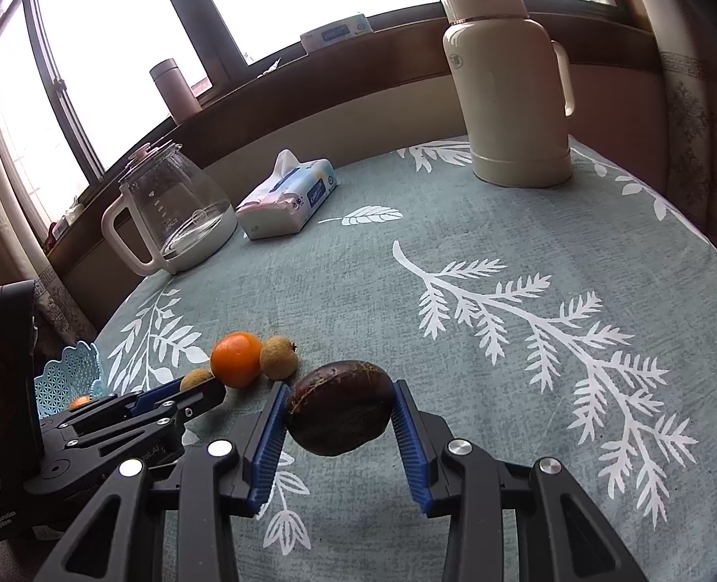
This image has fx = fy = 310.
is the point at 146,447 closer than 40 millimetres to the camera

no

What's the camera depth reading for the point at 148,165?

345 millimetres

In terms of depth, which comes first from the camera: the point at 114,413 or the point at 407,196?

the point at 114,413

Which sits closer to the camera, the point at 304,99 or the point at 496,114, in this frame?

the point at 496,114

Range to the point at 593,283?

165 millimetres

